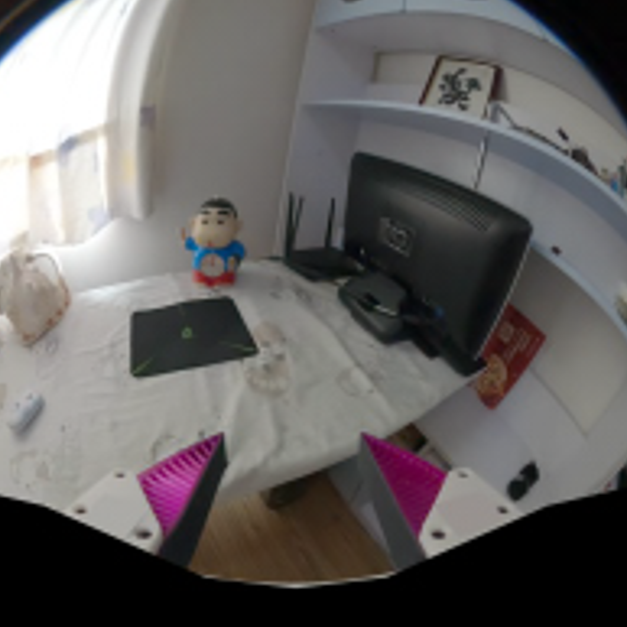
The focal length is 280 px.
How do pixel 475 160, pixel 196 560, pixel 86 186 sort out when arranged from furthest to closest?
pixel 196 560
pixel 475 160
pixel 86 186

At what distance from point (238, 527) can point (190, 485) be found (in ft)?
3.72

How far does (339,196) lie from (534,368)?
37.79 inches

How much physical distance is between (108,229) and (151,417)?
692 millimetres

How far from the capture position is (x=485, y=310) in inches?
19.61

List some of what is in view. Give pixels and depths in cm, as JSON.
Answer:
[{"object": "black router", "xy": [323, 248], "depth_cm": 96.3}, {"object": "table", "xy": [128, 423], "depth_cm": 34.6}, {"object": "dark mouse mat", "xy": [193, 336], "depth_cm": 53.9}, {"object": "black monitor", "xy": [440, 242], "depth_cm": 52.6}, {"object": "red booklet", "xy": [508, 362], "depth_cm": 70.7}]

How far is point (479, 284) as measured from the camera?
0.48 m

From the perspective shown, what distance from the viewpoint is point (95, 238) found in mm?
700

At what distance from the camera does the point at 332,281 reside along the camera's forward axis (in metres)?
0.85

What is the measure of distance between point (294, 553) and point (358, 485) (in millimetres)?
401

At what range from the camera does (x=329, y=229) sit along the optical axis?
940mm

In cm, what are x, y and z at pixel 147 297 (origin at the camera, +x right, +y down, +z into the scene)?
(-40.4, -4.5, 61.3)

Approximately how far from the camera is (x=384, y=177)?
60.7 centimetres

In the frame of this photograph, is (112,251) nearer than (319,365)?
No

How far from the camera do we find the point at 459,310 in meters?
0.54

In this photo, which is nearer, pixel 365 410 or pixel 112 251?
pixel 365 410

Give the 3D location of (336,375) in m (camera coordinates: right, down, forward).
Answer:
(0.045, 0.118, 0.540)

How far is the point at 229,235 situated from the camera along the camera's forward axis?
0.62m
